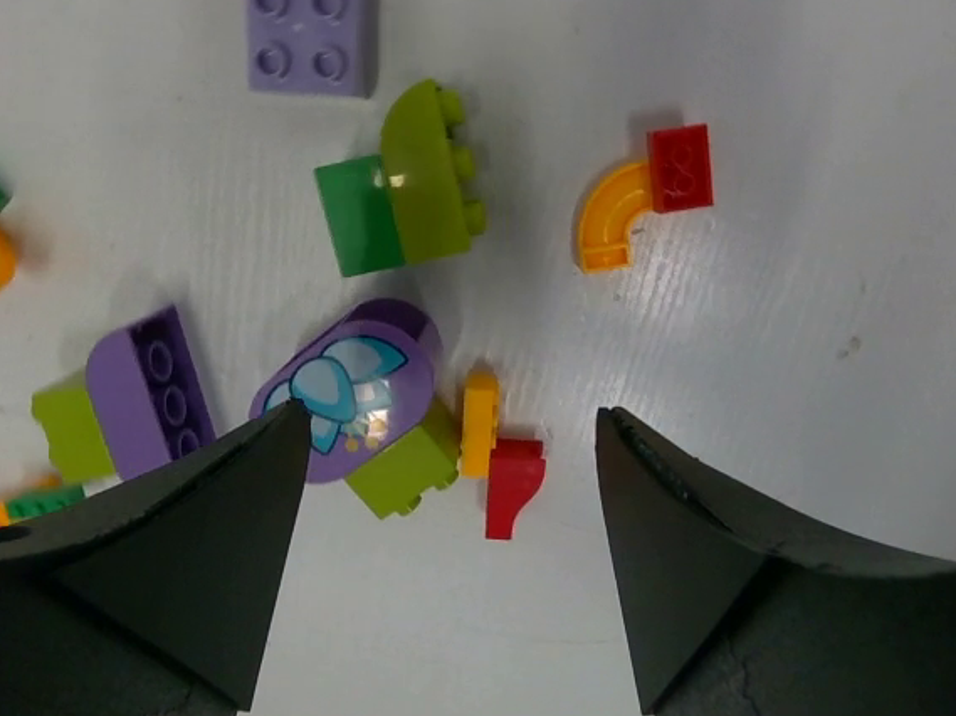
Prompt: Would you disagree or agree that, from the camera's view, the lilac brick at (304, 17) is not on the gripper's right?
Response: agree

Prompt: Say the lilac brick at (304, 17) is blown leftward. Does it drift toward the middle or the edge of the image?
Response: the edge

